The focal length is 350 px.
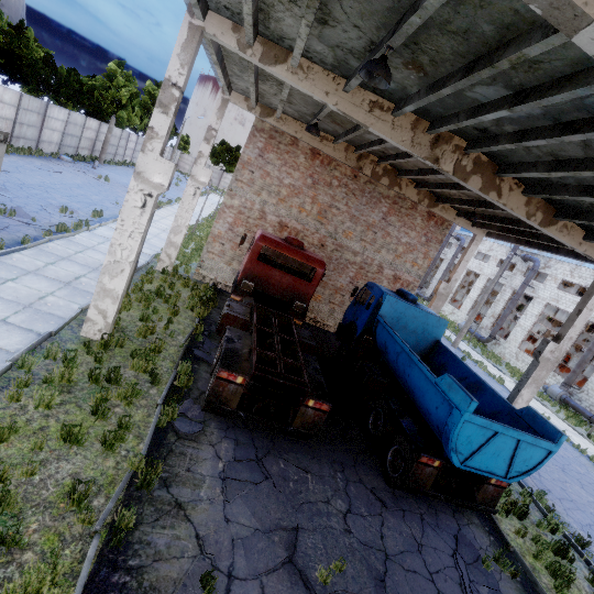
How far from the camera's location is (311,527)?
6.65 meters

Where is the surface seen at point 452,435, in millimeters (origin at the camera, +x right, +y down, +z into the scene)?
(3348, 2953, 7361)

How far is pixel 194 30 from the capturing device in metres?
7.42

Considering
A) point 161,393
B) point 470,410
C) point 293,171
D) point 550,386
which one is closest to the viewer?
point 470,410

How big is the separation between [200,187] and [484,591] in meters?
15.4

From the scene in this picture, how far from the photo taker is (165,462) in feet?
22.0

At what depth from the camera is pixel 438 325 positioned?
42.8ft

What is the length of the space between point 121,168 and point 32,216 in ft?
90.5

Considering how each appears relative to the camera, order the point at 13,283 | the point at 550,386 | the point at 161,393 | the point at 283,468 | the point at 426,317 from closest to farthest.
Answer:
the point at 283,468
the point at 161,393
the point at 13,283
the point at 426,317
the point at 550,386

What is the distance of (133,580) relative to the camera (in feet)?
15.7

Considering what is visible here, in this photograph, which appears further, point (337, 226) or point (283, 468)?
point (337, 226)

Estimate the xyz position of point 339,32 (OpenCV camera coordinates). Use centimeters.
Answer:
(75, -459, 608)

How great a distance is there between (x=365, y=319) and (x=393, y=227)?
606 centimetres

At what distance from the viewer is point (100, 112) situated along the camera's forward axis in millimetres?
39124

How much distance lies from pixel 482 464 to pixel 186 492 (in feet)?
20.7

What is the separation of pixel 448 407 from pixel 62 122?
34527mm

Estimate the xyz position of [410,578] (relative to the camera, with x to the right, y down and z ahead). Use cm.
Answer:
(218, 534, 657)

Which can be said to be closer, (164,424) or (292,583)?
(292,583)

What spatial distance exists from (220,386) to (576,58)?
8.00 metres

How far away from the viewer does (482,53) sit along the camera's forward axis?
495 centimetres

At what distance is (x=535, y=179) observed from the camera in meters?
8.62

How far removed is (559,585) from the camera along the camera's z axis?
7.78 meters

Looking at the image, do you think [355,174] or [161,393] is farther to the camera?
[355,174]
